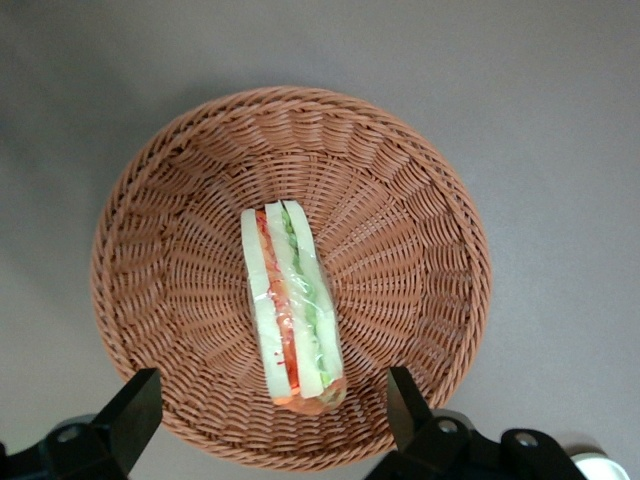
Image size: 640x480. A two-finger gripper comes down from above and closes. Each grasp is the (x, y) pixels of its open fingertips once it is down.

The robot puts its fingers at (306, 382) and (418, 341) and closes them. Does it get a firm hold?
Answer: No

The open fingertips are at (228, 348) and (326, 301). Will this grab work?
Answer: No

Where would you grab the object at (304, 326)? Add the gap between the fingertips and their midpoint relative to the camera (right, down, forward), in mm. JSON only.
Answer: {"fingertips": [[250, 363], [362, 335]], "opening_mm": 73, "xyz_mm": [-10, 65, 241]}

